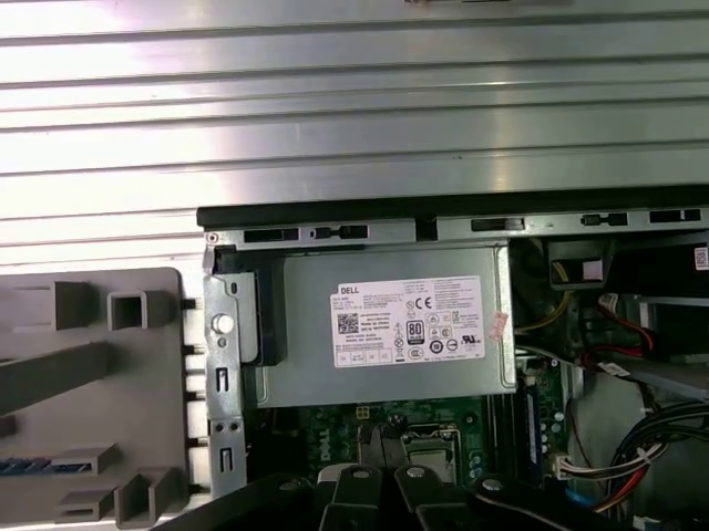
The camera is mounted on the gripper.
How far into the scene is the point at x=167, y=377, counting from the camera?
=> Approx. 37.1 cm.
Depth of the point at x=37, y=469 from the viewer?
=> Approx. 34.2 cm.
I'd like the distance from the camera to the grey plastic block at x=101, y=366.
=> Approx. 36.2 cm.
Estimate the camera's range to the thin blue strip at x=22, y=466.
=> Approx. 35.1 cm.
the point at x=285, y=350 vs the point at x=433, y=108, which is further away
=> The point at x=433, y=108.
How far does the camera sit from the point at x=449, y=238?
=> Approx. 21.7 cm.
